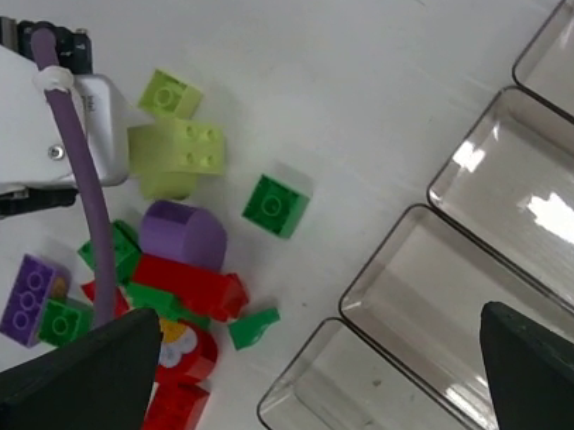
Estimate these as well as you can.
[request] Would you be wrong to say the lime-green studded brick at (168, 96) is in neither the centre nor the right of the picture?
[reply] No.
[request] Reading the image from its top edge downward, does the lime-green studded brick at (168, 96) come after the purple round lego at (176, 233)?
[reply] No.
[request] To pass between the lime-green studded brick at (168, 96) and the green brick at (274, 209) without going around either, which side of the green brick at (274, 209) should the fingers skim past, left or right?
[reply] Left.
[request] Which is horizontally closer to the left edge of the image, the green brick at (274, 209) or the purple round lego at (176, 233)?
[reply] The purple round lego.
